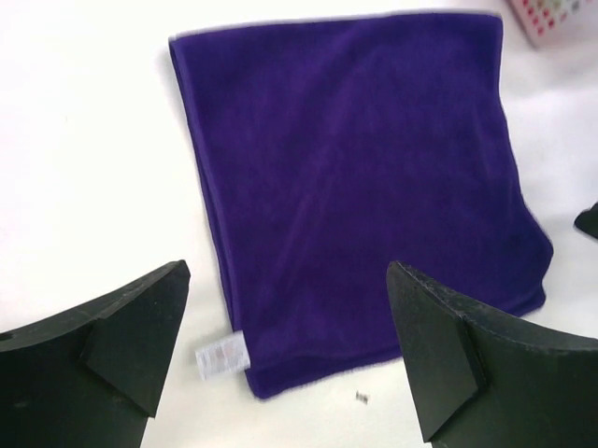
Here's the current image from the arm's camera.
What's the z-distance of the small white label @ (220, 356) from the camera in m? 0.261 m
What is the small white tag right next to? The lower left edge of the purple cloth
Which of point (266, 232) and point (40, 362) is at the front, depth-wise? Point (40, 362)
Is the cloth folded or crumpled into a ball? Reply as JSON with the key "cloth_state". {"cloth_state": "folded"}
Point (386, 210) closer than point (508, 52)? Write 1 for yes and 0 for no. 1
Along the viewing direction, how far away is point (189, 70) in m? 0.267 m
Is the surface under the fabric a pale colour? Yes, the surface is white or very pale.
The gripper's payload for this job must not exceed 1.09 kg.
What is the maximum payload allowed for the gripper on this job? The maximum payload allowed is 1.09 kg.
